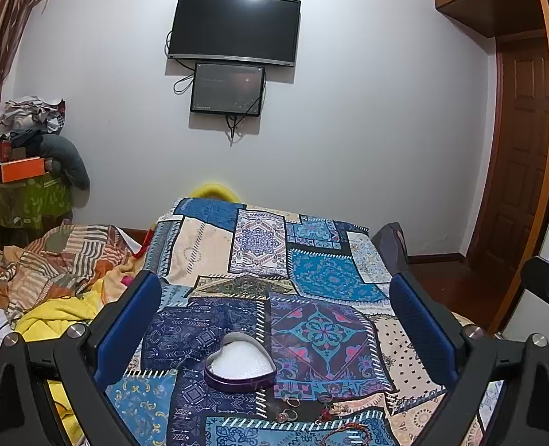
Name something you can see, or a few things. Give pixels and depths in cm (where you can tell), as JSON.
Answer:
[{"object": "rings", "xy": [282, 417]}, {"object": "bead bracelet", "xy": [345, 440]}, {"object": "patchwork quilt", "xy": [318, 265], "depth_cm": 83.0}, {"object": "heart-shaped tin", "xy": [239, 366], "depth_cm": 35.2}]

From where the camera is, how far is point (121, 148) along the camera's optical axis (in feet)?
4.733

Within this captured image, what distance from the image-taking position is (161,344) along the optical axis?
381 millimetres

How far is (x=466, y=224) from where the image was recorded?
1961 mm

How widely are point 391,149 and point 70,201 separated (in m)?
2.178

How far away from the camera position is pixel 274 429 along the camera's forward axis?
0.893 feet

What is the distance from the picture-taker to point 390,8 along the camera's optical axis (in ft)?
4.219

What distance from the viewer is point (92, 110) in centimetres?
132.5

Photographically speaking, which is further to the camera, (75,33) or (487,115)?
(487,115)

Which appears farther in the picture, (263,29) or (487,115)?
(487,115)

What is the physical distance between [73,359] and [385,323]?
53.5cm

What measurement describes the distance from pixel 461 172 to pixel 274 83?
5.203ft

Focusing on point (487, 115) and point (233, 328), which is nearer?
point (233, 328)

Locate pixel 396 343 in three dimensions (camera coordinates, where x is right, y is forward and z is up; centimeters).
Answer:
(22.5, 43.6, -22.9)

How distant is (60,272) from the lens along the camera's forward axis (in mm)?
726

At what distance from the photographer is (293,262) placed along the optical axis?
0.821 metres

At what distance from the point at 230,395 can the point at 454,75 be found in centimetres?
227.3

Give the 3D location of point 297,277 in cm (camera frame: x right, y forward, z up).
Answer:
(6.3, 75.5, -15.5)
